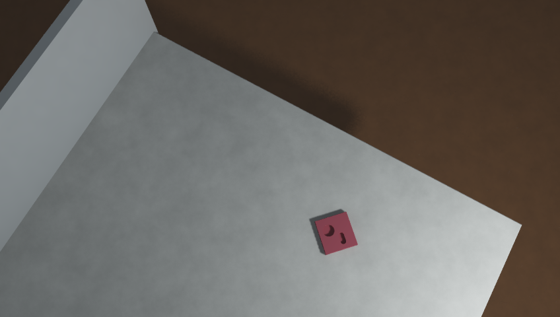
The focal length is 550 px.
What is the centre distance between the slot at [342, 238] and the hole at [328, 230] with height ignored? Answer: roughly 3cm
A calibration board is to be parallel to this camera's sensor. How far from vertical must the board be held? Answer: roughly 74 deg
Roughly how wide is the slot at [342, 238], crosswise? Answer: roughly 1cm
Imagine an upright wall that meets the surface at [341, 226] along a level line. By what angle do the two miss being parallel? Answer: roughly 90 deg
